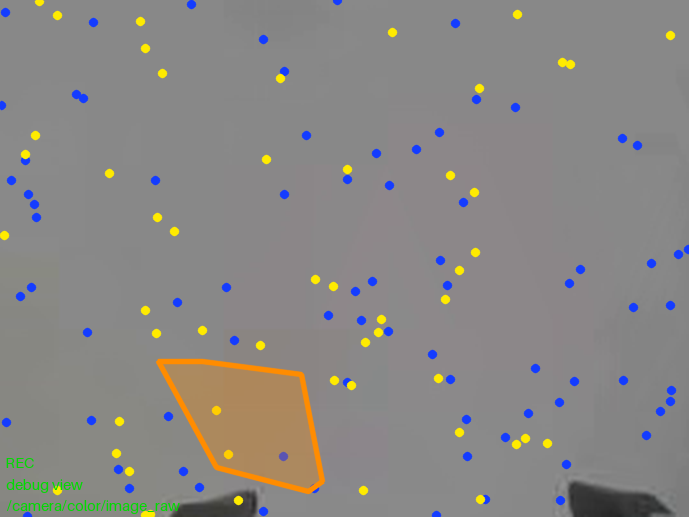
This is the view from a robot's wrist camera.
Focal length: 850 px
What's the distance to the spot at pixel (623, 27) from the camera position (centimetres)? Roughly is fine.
Looks like 56 cm.
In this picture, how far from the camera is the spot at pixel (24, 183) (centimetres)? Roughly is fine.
I'd say 52 cm.
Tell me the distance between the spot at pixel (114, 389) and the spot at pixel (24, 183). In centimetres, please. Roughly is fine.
My estimate is 13 cm.
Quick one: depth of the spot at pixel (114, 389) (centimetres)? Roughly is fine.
52 cm, roughly.
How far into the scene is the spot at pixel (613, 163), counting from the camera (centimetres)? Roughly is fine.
Depth: 56 cm.
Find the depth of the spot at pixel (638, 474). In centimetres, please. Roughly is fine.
The camera is 54 cm from the spot at pixel (638, 474).
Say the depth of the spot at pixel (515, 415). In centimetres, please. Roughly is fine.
It's about 54 cm away.
